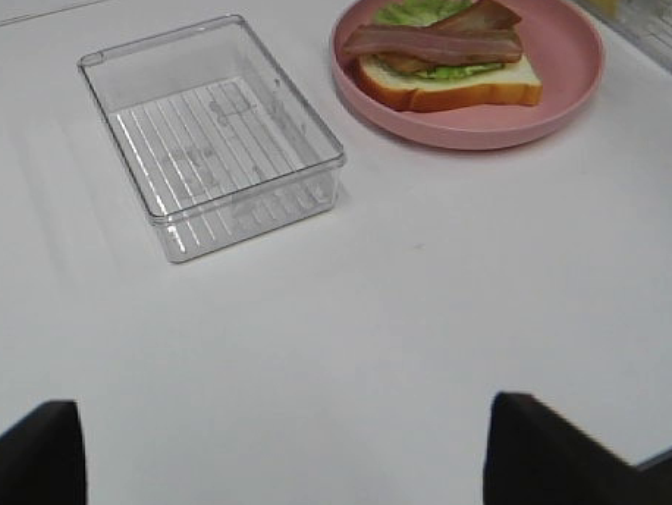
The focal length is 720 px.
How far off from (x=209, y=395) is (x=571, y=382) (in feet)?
0.663

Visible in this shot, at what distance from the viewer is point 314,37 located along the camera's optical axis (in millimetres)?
637

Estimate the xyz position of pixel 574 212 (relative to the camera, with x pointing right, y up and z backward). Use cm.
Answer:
(15.9, 2.7, -50.3)

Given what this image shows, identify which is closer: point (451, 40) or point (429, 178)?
point (429, 178)

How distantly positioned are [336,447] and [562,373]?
13.5cm

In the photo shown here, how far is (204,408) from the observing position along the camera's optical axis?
39.7 cm

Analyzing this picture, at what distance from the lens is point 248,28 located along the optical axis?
0.554 metres

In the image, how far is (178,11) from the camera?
0.664 metres

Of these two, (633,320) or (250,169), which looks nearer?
(633,320)

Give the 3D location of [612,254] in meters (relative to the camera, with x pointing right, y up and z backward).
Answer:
(0.175, -0.001, -0.479)

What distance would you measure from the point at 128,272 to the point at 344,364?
0.153m

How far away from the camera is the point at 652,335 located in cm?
43.8

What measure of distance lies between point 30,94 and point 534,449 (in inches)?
22.50

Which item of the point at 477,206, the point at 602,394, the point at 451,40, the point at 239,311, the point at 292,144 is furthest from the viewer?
the point at 451,40

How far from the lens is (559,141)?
550 millimetres

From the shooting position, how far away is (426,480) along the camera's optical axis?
0.375 meters

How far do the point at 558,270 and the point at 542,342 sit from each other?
5.8 cm

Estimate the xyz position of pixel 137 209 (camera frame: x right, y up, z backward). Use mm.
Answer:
(-139, 30, -496)

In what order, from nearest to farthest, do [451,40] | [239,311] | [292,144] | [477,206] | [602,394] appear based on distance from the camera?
[602,394], [239,311], [477,206], [292,144], [451,40]

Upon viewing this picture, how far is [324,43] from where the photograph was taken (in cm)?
63.2

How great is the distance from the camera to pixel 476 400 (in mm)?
406

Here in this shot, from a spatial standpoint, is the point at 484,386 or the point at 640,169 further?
the point at 640,169

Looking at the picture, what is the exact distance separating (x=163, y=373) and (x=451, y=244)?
0.203 meters
